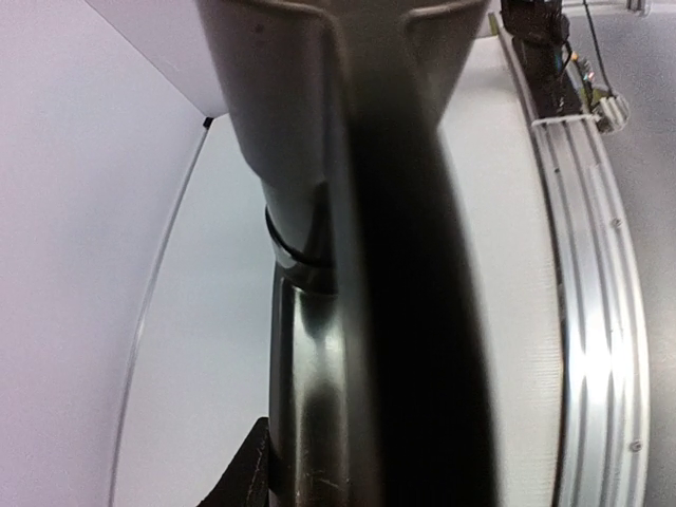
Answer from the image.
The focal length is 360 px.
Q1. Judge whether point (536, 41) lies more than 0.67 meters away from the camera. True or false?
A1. false

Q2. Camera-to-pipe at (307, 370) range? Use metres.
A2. roughly 0.078 meters

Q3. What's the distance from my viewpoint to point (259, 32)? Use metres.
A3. roughly 0.040 meters

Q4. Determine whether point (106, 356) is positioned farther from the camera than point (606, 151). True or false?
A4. true

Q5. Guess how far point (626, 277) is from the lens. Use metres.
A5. roughly 0.295 meters

